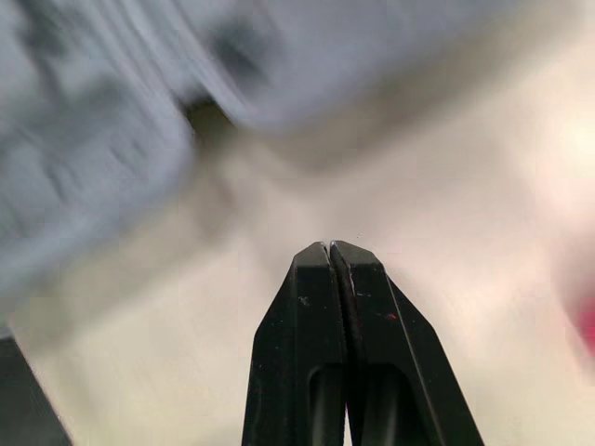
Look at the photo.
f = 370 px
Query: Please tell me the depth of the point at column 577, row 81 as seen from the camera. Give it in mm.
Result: Depth: 110 mm.
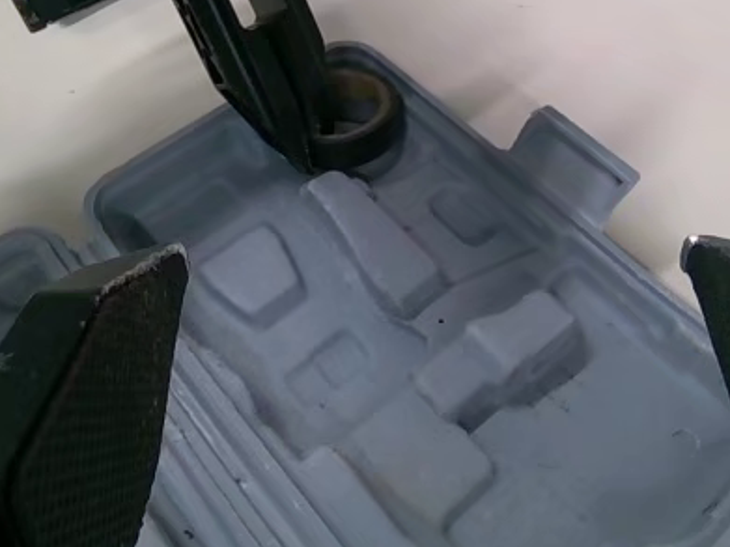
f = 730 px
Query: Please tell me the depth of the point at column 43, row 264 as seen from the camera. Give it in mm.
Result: Depth: 228 mm.
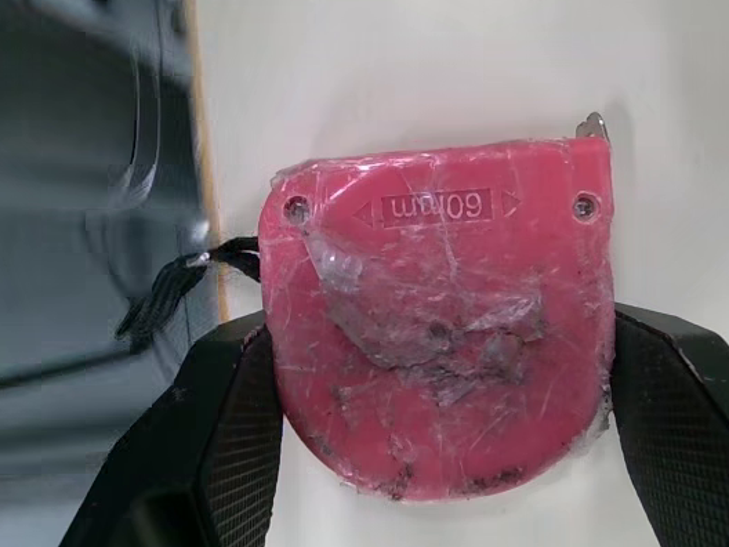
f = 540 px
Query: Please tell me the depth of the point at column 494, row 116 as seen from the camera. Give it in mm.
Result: Depth: 101 mm.
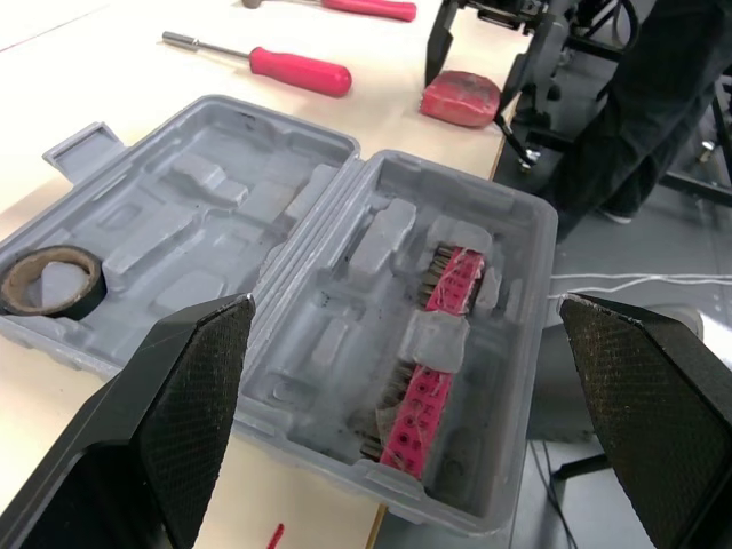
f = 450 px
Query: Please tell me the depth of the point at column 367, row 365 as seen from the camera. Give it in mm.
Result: Depth: 205 mm.
